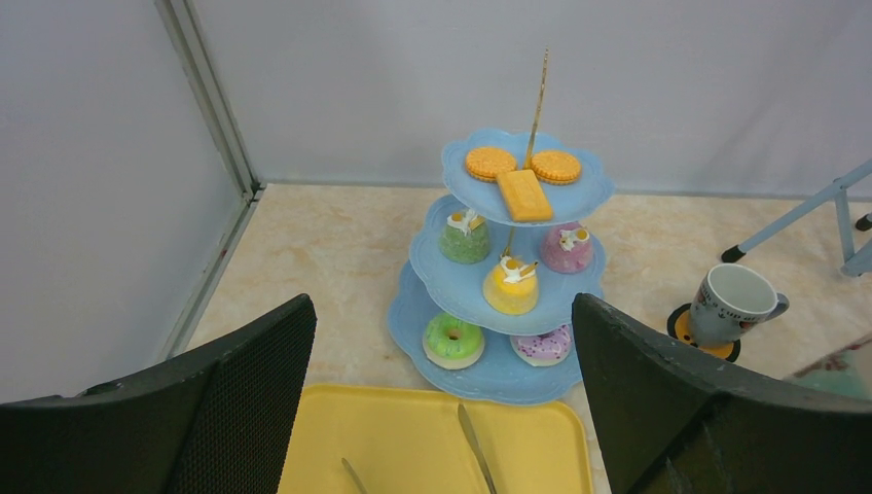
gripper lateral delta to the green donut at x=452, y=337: right: 10 millimeters
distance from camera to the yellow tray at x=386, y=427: 451 millimeters
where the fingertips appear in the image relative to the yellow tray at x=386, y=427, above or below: above
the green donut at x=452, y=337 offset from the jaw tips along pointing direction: 162 millimeters
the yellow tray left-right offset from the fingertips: left: 58 millimeters
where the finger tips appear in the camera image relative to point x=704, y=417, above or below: above
